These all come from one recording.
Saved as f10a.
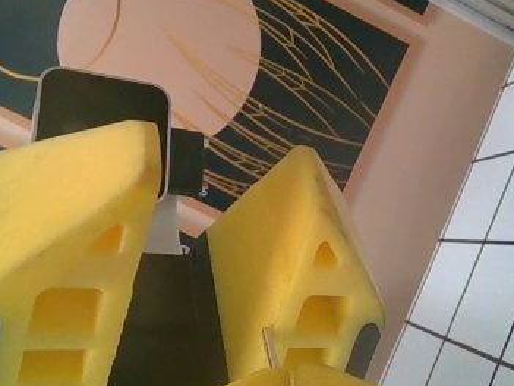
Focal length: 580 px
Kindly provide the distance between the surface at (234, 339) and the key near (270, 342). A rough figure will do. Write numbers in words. twenty-four millimetres
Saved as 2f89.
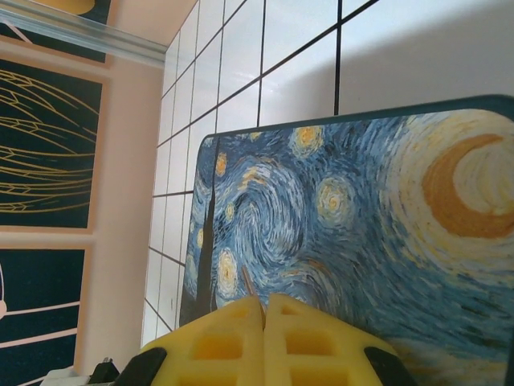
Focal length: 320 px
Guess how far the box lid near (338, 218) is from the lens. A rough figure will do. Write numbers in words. ninety-two millimetres
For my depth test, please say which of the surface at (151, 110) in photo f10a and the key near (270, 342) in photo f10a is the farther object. the surface at (151, 110) in photo f10a
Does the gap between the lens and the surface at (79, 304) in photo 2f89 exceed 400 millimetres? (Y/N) Y
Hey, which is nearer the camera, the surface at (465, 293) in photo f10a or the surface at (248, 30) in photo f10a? the surface at (465, 293) in photo f10a
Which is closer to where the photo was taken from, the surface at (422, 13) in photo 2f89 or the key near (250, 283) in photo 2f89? the key near (250, 283) in photo 2f89
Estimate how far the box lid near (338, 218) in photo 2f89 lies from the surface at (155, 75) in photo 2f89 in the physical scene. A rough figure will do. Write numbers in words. seven hundred thirty-seven millimetres
